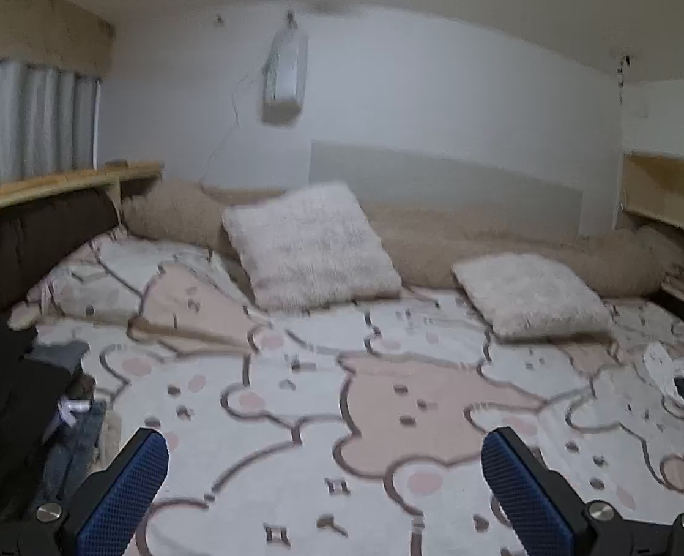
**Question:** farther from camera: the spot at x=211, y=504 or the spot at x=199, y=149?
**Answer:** spot at x=199, y=149

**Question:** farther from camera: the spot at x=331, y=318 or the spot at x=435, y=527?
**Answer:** spot at x=331, y=318

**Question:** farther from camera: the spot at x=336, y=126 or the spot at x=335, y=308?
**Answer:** spot at x=336, y=126

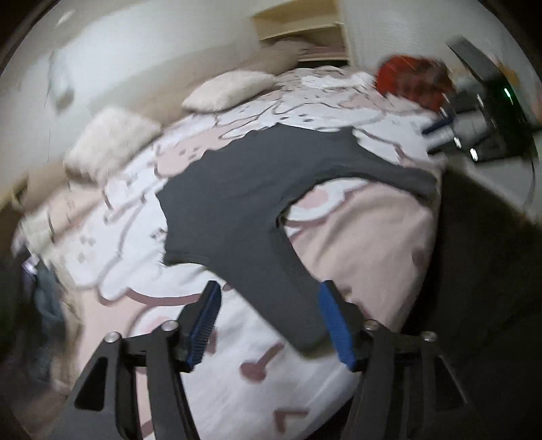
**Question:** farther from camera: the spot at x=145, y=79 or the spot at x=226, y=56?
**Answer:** spot at x=226, y=56

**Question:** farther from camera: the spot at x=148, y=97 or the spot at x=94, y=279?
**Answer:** spot at x=148, y=97

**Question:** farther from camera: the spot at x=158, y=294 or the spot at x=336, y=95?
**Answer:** spot at x=336, y=95

